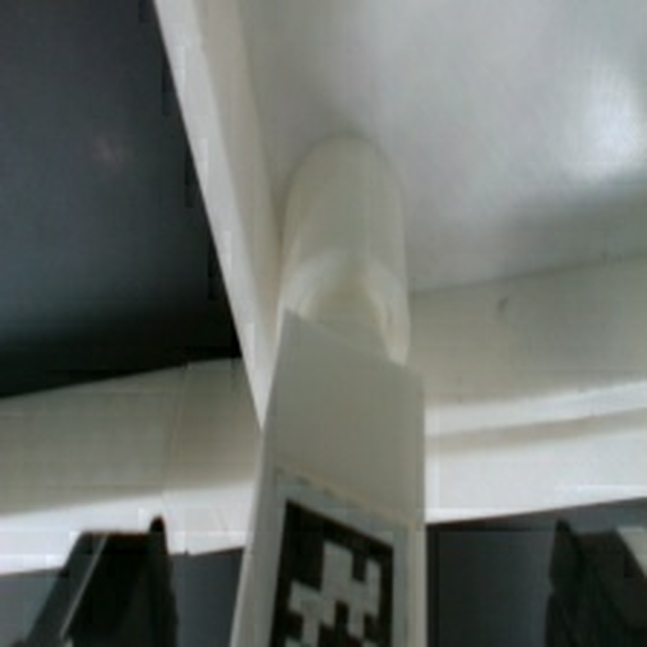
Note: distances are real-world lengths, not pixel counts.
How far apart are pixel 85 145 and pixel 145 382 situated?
53 mm

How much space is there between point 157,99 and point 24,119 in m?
0.037

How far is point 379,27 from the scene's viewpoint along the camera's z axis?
10.6 centimetres

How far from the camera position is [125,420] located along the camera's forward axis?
6.11 inches

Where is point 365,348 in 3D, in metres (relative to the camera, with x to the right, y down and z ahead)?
(0.008, 0.004, 0.097)

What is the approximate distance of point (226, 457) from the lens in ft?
0.464

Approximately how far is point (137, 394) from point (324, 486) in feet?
0.332

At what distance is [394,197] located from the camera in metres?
0.119

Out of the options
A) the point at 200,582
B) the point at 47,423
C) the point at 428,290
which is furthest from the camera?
the point at 200,582

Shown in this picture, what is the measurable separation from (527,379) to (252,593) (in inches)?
3.20

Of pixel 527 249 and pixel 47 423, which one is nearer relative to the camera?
pixel 527 249

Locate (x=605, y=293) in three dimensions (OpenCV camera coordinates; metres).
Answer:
(0.078, -0.004, 0.129)

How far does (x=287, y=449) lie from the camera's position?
8.3cm

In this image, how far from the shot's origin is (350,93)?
0.372ft

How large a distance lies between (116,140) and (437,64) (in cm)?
8.5

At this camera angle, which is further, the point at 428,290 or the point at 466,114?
the point at 428,290

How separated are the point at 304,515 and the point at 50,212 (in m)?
0.102

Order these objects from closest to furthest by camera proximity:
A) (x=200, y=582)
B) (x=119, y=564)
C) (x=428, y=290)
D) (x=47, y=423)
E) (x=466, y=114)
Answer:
(x=119, y=564)
(x=466, y=114)
(x=428, y=290)
(x=47, y=423)
(x=200, y=582)

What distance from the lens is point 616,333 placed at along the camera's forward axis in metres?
0.122

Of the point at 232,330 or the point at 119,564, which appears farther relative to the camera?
the point at 232,330

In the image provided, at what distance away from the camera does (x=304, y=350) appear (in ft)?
0.296

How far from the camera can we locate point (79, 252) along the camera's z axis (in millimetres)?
141

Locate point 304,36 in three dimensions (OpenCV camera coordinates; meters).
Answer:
(-0.006, -0.037, 0.107)
